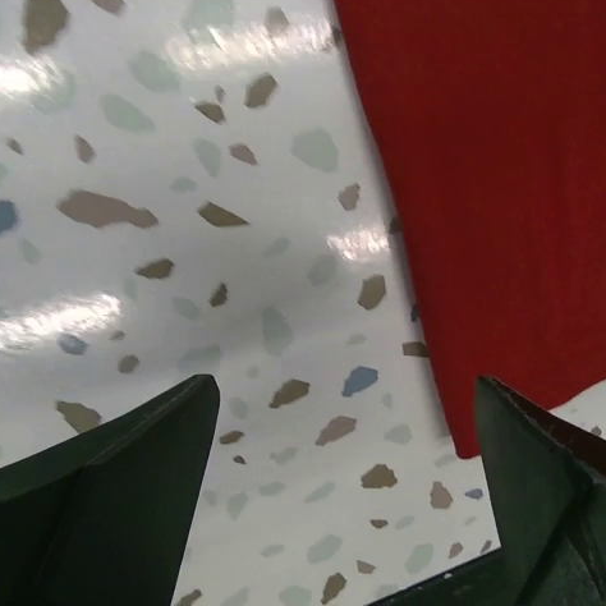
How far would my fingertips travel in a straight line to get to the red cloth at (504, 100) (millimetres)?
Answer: 137 mm
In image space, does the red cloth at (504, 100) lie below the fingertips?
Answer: no
